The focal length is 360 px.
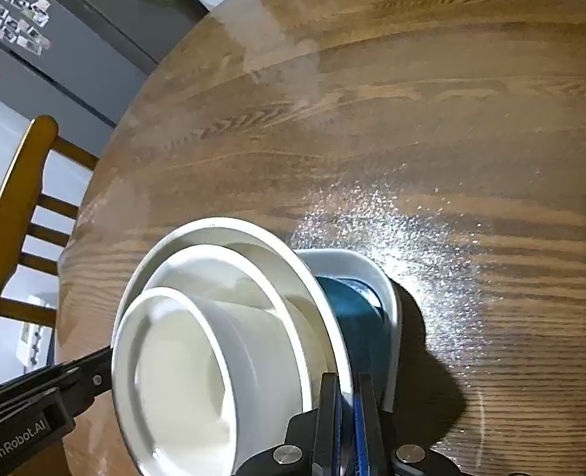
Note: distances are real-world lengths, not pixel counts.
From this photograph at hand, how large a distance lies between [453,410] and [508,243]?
0.09m

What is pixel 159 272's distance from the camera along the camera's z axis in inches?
5.79

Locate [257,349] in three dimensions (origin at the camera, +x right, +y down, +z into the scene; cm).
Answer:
(-1.1, 3.4, 10.6)

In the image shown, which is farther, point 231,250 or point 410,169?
point 410,169

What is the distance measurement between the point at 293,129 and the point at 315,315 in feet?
0.68

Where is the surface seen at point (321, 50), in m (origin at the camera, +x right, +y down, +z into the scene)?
(0.022, -0.187, 0.322)

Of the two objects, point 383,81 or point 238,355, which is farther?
point 383,81

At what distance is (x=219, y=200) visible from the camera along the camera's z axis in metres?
0.30

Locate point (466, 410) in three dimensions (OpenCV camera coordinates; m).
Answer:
(0.083, 0.082, 0.143)

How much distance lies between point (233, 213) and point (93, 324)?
212mm

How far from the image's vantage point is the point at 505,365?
14.3 cm

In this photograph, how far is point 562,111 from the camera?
175mm

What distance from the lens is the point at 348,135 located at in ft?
0.83

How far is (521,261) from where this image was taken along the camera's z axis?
158 mm

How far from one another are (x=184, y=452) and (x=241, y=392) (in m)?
0.06

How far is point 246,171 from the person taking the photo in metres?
0.29

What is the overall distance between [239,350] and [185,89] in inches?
17.08

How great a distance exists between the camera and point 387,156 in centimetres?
22.8

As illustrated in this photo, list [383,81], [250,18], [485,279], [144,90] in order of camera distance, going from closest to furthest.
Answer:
[485,279] < [383,81] < [250,18] < [144,90]

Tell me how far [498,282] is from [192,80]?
1.458 feet

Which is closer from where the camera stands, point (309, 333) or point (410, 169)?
point (309, 333)

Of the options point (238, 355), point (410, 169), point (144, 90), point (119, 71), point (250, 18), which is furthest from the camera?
point (119, 71)

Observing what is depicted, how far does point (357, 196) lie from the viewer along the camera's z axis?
227 mm
